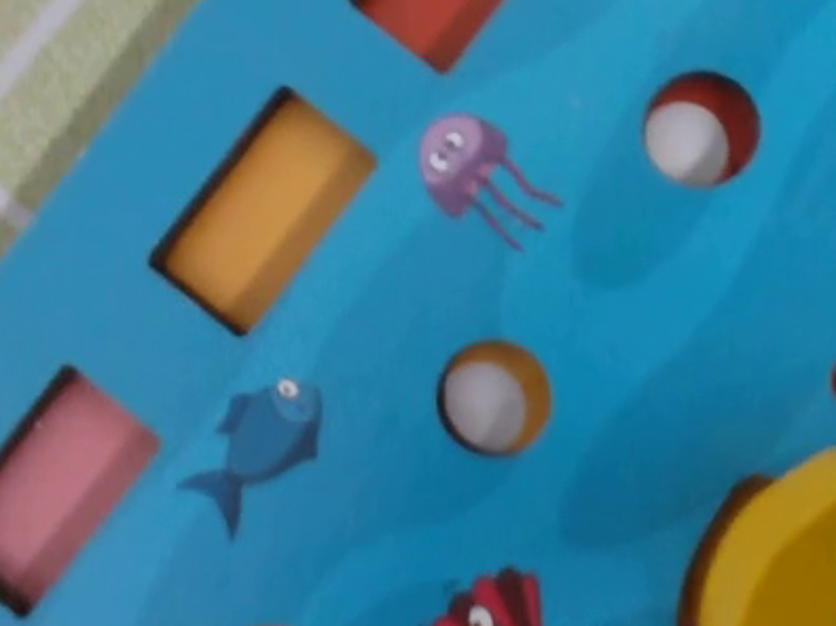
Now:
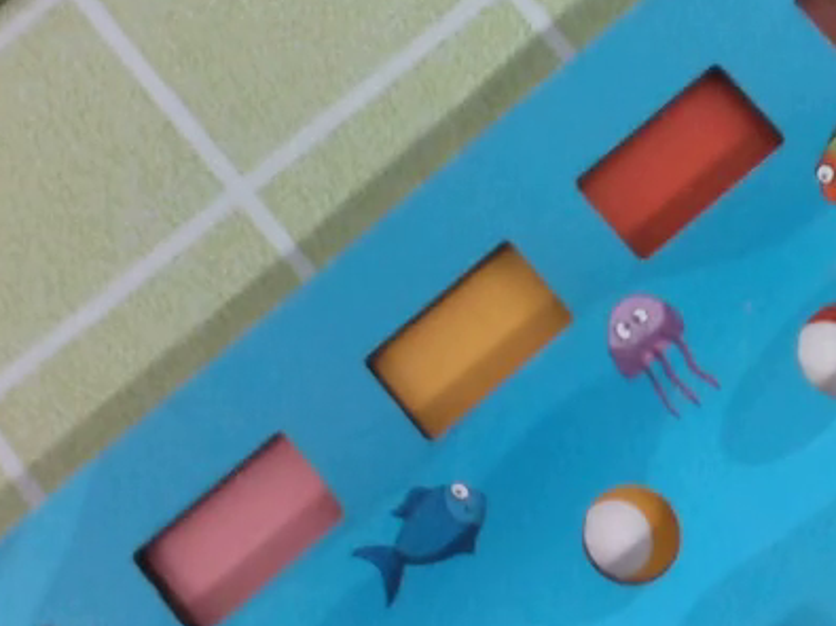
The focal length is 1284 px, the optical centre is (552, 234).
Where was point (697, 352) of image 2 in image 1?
[528, 169]
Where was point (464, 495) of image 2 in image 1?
[294, 393]
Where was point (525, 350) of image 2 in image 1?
[334, 211]
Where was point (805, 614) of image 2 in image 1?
[708, 442]
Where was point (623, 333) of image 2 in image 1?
[438, 164]
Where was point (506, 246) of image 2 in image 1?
[286, 93]
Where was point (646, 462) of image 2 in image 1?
[494, 309]
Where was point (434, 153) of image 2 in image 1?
[184, 5]
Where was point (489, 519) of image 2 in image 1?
[328, 413]
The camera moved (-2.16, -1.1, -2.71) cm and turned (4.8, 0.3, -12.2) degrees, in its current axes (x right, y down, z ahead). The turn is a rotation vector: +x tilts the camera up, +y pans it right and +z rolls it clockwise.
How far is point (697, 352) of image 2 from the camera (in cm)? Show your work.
Same point in image 1: (528, 169)
Lens distortion: small
Without the rotation = (528, 169) rotated by (-4.8, -0.3, 12.2) degrees = (524, 272)
Parallax in x = 524 − 697 = -173 px
Pixels from centre = 524 − 552 = -28 px
Depth = (focal length × move right − pixels from centre × move ahead) / parallax = (1284 × (-2.16) − (-28) × (-2.71)) / (-173) = (-2773.44 − 75.88) / (-173) = -2849.32 / (-173) = 16.5 cm
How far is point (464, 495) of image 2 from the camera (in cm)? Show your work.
Same point in image 1: (294, 393)
Lens distortion: small
Without the rotation = (294, 393) rotated by (-4.8, -0.3, 12.2) degrees = (244, 443)
Parallax in x = 244 − 464 = -220 px
Pixels from centre = 244 − 552 = -308 px
Depth = (focal length × move right − pixels from centre × move ahead) / parallax = (1284 × (-2.16) − (-308) × (-2.71)) / (-220) = (-2773.44 − 834.68) / (-220) = -3608.12 / (-220) = 16.4 cm
